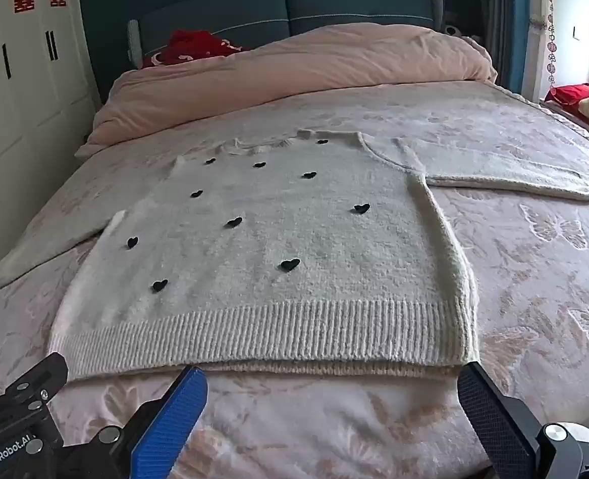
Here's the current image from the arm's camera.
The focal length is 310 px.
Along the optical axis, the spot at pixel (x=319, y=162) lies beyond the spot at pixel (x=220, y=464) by thirty-two centimetres.
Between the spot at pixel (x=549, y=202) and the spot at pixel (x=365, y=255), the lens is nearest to the spot at pixel (x=365, y=255).
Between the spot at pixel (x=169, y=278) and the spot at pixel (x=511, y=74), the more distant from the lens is the spot at pixel (x=511, y=74).
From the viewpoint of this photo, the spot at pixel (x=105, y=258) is thirty-nine centimetres away.
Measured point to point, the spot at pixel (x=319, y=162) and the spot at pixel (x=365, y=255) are twenty-four centimetres apart.
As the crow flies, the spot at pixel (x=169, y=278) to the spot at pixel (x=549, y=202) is fifty-five centimetres.
